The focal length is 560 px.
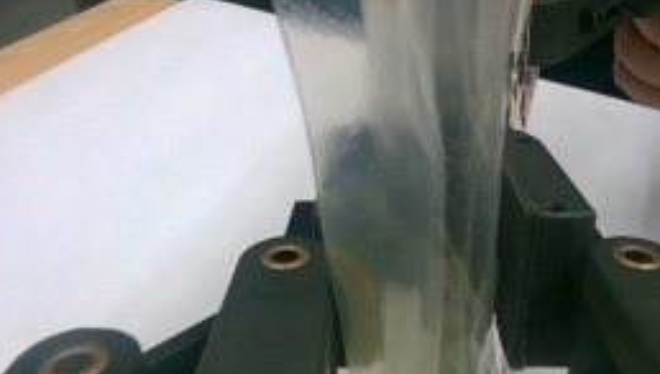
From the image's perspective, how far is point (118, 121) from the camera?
1.307 feet

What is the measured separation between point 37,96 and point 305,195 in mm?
221

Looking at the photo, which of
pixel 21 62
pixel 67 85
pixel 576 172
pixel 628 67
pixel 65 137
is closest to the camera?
pixel 628 67

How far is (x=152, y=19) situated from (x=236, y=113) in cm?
18.0

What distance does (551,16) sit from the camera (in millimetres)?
165

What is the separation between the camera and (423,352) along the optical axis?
8.2 cm

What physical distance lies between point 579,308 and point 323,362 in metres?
0.04

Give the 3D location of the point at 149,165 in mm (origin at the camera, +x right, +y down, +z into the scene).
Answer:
(-110, -13, 361)

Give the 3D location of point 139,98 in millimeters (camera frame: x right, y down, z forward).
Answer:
(-136, -64, 422)

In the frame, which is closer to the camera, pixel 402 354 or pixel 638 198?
pixel 402 354

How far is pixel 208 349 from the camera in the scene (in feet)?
0.20

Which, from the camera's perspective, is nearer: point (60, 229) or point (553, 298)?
point (553, 298)

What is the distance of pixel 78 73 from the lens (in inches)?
17.65

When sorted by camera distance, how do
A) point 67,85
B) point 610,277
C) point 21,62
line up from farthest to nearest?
point 21,62
point 67,85
point 610,277

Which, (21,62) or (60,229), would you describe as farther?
(21,62)

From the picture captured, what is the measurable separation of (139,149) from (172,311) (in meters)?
0.14

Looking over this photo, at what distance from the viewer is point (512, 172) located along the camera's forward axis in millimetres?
89

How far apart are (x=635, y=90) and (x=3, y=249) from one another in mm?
326

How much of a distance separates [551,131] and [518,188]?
34.0 cm

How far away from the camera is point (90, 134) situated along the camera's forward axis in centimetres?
38.6

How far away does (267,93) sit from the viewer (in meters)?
0.43

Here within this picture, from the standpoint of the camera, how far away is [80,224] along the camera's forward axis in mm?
321

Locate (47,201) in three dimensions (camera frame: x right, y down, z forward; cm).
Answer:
(-15.9, 0.8, 33.6)
